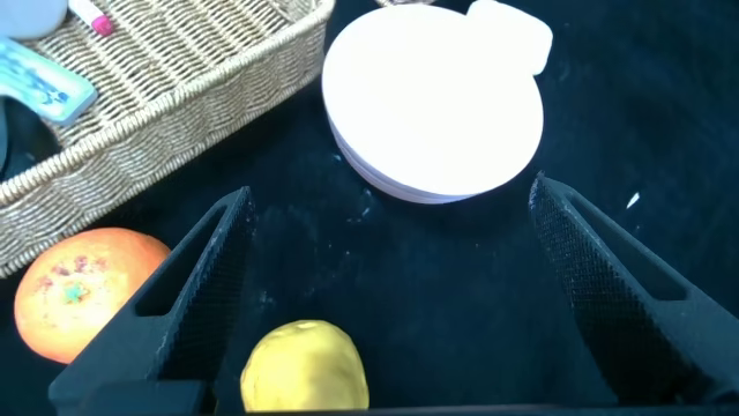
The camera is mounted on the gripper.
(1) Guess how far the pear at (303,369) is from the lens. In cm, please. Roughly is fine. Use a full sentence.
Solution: The camera sees the pear at (303,369) at a depth of 18cm.
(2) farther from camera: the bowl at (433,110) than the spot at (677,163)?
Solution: nope
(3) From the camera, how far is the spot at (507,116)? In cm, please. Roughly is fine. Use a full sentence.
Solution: The camera sees the spot at (507,116) at a depth of 26cm.
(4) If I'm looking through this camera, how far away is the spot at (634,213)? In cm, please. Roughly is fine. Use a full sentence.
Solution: The depth of the spot at (634,213) is 32cm.
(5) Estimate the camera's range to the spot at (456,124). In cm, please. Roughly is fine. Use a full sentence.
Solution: Relative to the camera, the spot at (456,124) sits at a depth of 27cm.
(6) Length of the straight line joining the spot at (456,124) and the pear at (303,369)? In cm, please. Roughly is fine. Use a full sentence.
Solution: Going straight from the spot at (456,124) to the pear at (303,369) covers 19cm.
